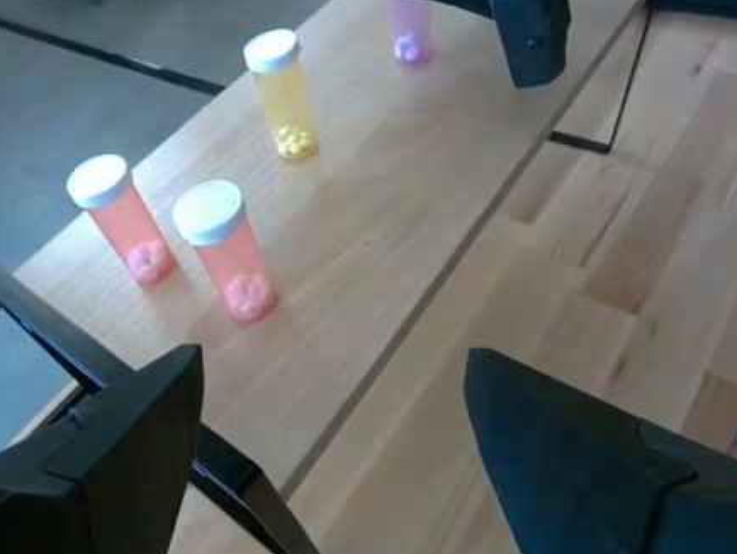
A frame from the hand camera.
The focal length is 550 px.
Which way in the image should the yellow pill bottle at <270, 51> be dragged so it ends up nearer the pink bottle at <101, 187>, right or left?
left

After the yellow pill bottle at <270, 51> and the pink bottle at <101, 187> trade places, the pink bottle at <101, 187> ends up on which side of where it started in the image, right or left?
right

